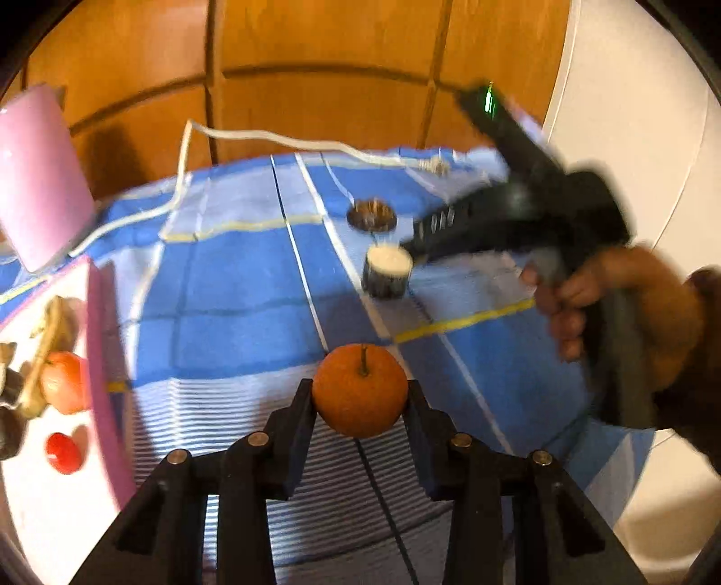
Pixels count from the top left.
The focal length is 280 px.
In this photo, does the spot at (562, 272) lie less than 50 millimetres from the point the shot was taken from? no
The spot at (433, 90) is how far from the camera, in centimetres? 38.1
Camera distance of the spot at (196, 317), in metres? 0.163
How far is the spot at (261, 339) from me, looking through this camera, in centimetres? 16.5
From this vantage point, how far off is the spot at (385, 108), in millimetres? 393
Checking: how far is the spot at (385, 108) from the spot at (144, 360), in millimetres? 505
